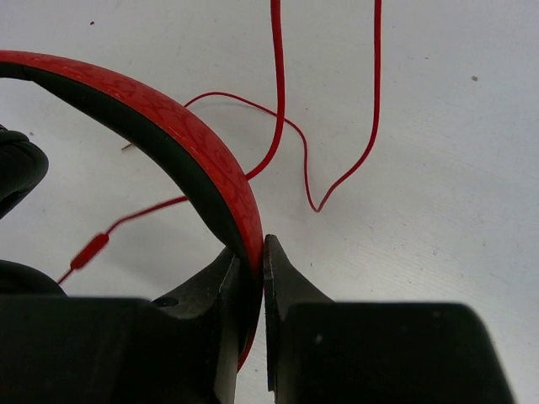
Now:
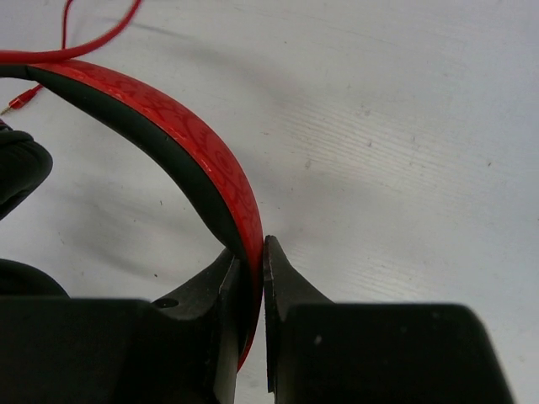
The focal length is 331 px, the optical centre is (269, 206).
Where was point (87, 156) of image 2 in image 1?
hidden
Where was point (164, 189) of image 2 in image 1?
[316, 254]
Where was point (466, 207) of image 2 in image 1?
out of view
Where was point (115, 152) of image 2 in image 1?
[279, 219]
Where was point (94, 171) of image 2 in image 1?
hidden
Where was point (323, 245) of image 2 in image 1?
hidden
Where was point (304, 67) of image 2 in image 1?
[436, 183]
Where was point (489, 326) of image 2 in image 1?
on the gripper
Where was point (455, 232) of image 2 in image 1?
out of view
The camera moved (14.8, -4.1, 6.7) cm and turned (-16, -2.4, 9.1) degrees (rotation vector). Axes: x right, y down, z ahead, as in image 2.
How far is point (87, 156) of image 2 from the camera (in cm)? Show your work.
Same point in image 1: hidden, so can't triangulate
Depth by eye ≈ 27.9 cm
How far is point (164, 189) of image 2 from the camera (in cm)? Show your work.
Same point in image 1: (316, 254)
Lens distortion: small
Corrected for the turn = (316, 254) rotated by (16, 2.4, -9.1) degrees = (330, 152)
Parallax in x = 330 − 164 = 166 px
Pixels from centre = 330 − 269 = 61 px
Depth = (focal length × move right − pixels from centre × move ahead) ÷ parallax = (331 × 14.8 − 61 × 6.7) ÷ 166 = (4898.8 − 408.7) ÷ 166 = 4490.1 ÷ 166 = 27.0 cm
